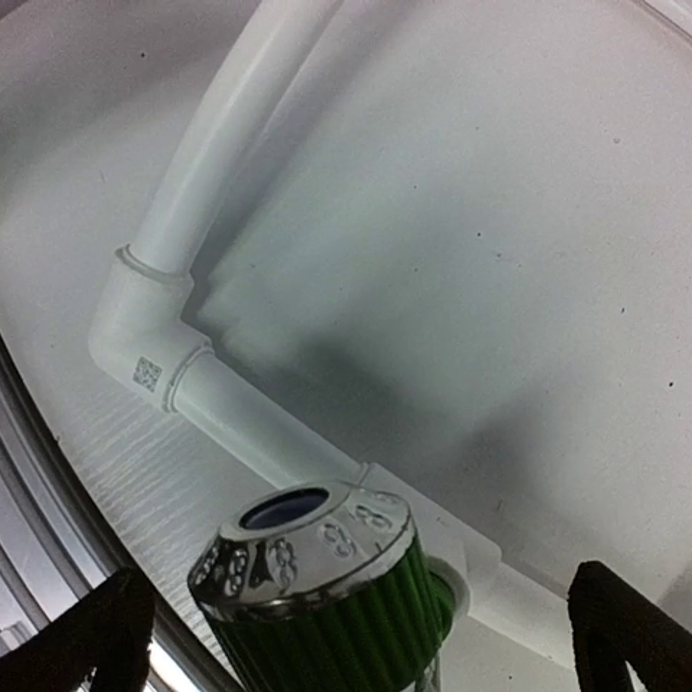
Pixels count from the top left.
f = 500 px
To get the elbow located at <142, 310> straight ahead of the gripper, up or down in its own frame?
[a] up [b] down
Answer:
[a] up
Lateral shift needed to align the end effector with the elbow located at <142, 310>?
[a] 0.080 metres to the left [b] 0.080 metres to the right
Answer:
[a] 0.080 metres to the left
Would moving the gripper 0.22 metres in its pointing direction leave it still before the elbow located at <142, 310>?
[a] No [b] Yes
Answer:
[a] No
